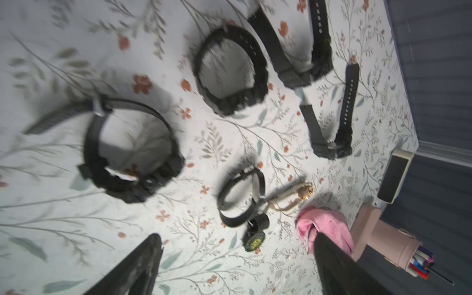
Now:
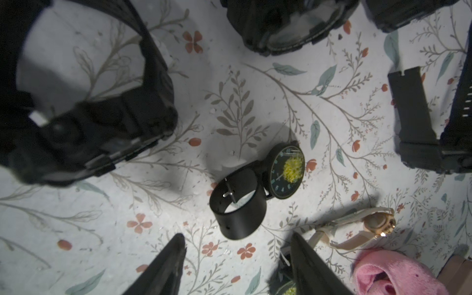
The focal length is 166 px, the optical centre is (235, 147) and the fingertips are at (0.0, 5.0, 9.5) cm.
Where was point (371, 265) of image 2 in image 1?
[305, 219]
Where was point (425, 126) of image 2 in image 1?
[319, 135]
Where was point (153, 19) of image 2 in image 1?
[164, 106]
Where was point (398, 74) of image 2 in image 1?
[303, 106]
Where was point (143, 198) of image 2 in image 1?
[163, 201]
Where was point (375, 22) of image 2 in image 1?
[284, 85]
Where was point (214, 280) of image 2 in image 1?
[209, 243]
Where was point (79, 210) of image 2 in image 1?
[128, 214]
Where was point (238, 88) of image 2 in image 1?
[212, 131]
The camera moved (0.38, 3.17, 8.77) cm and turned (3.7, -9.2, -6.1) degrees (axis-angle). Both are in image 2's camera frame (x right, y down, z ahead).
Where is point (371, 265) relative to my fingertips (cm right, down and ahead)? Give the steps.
Match in image 1: (305, 219)
Lens distortion: small
With the camera's turn undone = (305, 219) rotated by (-3.7, 9.2, 6.1) degrees = (332, 248)
Parallax in x = 332 - 371 = -39 px
Pixels from centre = 332 - 235 = 97 px
Depth = (focal length * move right - pixels from centre * move ahead) / parallax = (166 * 0.38 - 97 * 8.77) / (-39) = (63.08 - 850.69) / (-39) = -787.61 / (-39) = 20.2 cm
Right of the camera: about 16.7 cm
Down from the camera: about 13.5 cm
Offset = (right, down, depth) - fingertips = (16.7, 13.5, 20.2) - (0.0, 5.0, 9.5) = (16.7, 8.5, 10.7) cm
Between the fingers? no
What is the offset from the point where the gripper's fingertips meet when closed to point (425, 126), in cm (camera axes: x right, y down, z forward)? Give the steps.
Match in image 1: (319, 135)
Lens distortion: small
With the camera's turn undone = (319, 135) rotated by (-3.7, 9.2, 6.1) degrees = (356, 156)
Parallax in x = 356 - 425 = -69 px
Pixels from centre = 356 - 235 = 121 px
Depth = (focal length * move right - pixels from centre * move ahead) / parallax = (166 * 0.38 - 121 * 8.77) / (-69) = (63.08 - 1061.17) / (-69) = -998.09 / (-69) = 14.5 cm
Right of the camera: about 16.7 cm
Down from the camera: about -1.7 cm
Offset = (right, down, depth) - fingertips = (16.7, -1.7, 14.5) - (0.0, 5.0, 9.5) = (16.7, -6.7, 5.0) cm
Between the fingers? no
